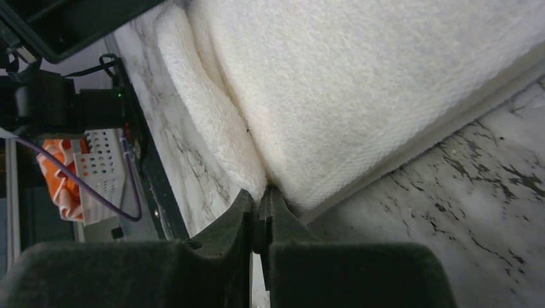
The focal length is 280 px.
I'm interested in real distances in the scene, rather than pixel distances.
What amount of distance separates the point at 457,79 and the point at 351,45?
3.7cm

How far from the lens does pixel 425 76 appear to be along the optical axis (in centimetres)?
7.9

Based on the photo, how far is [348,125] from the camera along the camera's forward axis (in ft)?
0.333

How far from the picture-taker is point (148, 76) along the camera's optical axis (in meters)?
0.343

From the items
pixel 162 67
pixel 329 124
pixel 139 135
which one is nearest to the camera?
pixel 329 124

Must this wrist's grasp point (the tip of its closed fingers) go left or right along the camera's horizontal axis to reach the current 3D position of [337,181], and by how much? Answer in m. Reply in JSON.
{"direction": "right", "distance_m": 0.031}

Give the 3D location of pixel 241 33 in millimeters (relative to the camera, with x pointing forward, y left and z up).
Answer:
(143, 17, 63)

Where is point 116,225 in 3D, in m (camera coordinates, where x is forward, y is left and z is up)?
(0.791, 0.454, -0.200)

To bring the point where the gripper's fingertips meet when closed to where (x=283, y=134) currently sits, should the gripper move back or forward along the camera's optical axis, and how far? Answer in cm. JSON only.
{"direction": "back", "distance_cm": 2.1}

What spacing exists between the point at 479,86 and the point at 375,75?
0.099 feet

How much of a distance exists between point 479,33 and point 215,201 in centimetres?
20.0

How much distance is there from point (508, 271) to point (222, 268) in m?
0.080

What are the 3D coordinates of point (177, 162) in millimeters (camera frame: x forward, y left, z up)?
(296, 104, -7)

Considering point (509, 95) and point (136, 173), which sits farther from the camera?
point (136, 173)

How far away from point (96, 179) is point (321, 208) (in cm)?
57.2

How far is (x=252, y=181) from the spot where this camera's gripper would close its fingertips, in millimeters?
17

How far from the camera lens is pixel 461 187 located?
0.082 m

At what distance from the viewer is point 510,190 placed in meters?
0.073

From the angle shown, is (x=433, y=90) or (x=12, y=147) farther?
(x=12, y=147)

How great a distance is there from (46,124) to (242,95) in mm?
350

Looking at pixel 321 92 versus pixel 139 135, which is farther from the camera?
pixel 139 135

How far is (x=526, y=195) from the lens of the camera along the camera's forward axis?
0.070 metres

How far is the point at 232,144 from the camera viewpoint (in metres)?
0.140

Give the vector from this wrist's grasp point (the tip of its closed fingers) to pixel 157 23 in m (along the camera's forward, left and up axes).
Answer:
(0.024, 0.066, 0.102)

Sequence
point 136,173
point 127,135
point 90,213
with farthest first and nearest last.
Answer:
point 90,213 → point 136,173 → point 127,135

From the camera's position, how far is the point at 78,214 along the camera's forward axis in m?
0.645

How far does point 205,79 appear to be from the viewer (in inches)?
6.10
